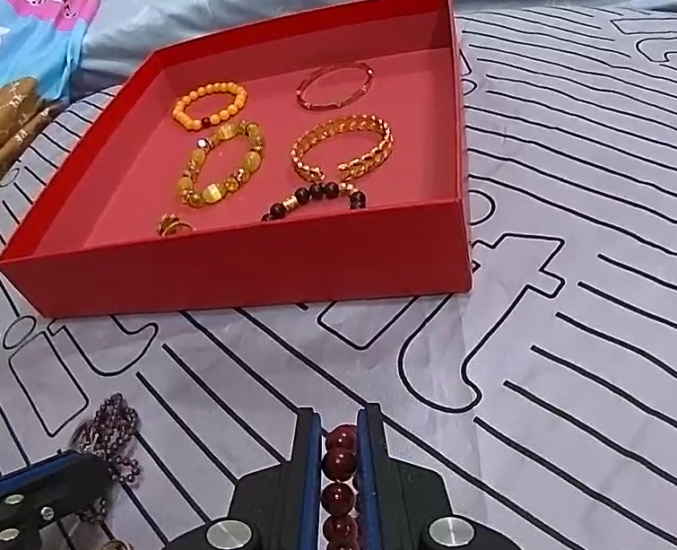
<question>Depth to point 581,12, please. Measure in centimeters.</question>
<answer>38.0 centimeters.</answer>
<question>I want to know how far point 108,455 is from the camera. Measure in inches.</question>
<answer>8.6 inches.</answer>
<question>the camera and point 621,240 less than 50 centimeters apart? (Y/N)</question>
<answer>Y.</answer>
